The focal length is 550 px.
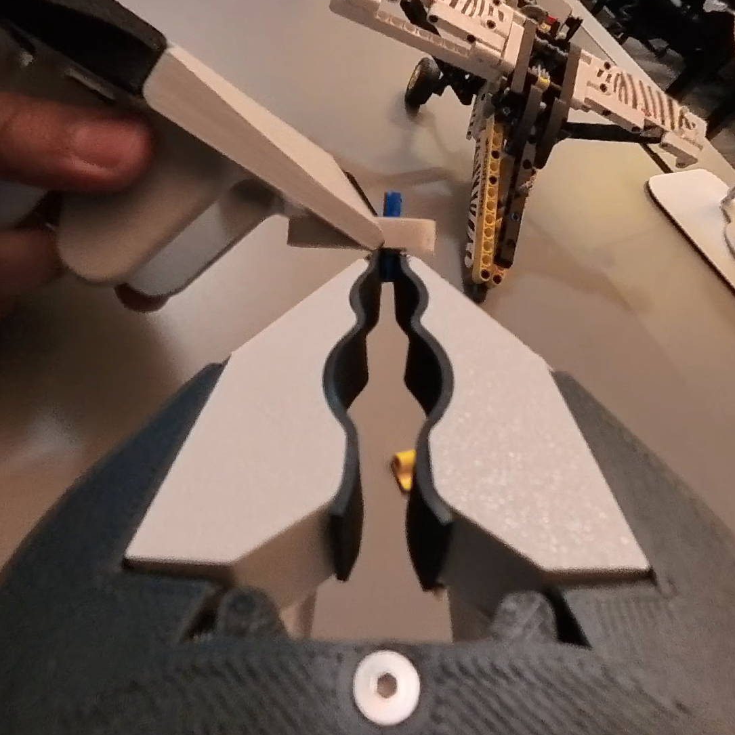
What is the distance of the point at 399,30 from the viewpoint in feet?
0.91

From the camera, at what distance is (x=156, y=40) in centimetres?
11.6

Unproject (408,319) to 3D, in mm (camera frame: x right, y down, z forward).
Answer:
(10, -12, 129)

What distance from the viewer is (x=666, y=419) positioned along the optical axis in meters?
0.32

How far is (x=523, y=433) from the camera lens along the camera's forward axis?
8.2cm

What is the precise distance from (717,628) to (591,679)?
18 millimetres

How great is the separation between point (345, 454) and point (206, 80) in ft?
0.31

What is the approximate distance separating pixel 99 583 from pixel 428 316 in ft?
0.22

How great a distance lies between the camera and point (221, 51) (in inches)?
12.44

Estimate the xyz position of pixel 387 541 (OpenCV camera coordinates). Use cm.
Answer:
(0.9, 6.5, 21.6)

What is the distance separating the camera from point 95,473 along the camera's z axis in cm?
7.9

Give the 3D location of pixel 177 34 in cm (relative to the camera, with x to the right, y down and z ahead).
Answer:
(-11.1, -19.7, 30.6)

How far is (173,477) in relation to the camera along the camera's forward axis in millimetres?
78

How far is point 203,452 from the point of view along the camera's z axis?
8.1 cm

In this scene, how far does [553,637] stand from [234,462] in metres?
0.04

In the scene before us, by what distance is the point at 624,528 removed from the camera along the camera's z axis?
2.73 inches
